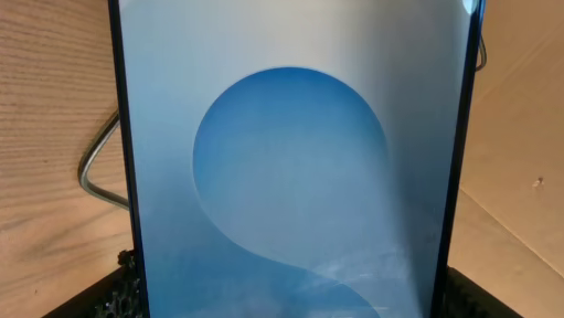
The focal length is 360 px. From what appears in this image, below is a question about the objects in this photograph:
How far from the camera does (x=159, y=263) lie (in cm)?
8.3

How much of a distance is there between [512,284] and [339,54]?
34.99 inches

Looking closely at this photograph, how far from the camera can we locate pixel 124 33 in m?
0.07

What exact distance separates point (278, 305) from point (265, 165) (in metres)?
0.04

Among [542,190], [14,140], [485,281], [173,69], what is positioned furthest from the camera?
[485,281]

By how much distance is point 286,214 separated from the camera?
80 millimetres

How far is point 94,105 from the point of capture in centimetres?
20.5

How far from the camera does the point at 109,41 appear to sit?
181mm

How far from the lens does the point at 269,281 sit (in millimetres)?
84

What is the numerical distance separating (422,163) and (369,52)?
1.04 inches

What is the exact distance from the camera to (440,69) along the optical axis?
0.07 metres

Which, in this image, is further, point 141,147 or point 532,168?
point 532,168

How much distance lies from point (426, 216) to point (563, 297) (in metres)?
0.88

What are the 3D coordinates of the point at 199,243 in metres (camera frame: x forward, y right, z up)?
(0.082, -0.019, -0.019)

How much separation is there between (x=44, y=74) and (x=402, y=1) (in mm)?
166

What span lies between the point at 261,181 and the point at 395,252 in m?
0.04

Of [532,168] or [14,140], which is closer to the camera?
[14,140]

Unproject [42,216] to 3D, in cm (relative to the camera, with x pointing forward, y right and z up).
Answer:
(24.4, -16.1, -3.9)

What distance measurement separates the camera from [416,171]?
0.254 ft

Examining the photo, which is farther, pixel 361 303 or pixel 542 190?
pixel 542 190

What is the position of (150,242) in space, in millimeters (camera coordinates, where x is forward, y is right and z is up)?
(82, -30, -19)

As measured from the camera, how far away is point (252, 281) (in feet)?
0.28

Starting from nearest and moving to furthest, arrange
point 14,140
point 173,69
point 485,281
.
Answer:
1. point 173,69
2. point 14,140
3. point 485,281
